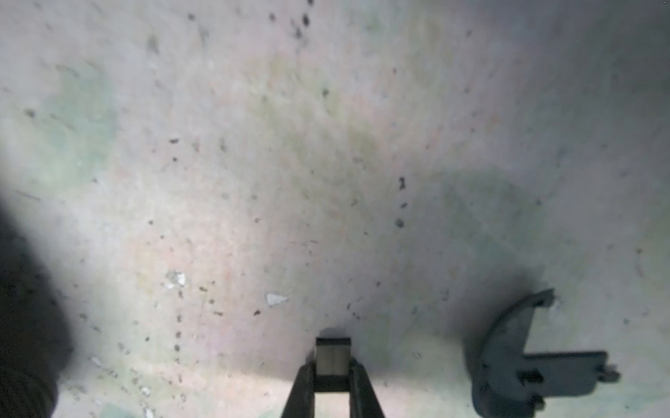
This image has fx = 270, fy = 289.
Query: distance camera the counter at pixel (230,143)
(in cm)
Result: 6.9 cm, roughly.
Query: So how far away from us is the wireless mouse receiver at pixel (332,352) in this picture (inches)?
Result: It's 3.5 in away.
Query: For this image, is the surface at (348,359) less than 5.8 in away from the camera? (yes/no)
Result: yes
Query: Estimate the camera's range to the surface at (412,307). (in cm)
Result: I'd estimate 8.6 cm.
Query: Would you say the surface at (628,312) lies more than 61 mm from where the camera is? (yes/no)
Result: yes
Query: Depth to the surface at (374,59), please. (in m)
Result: Around 0.065 m.
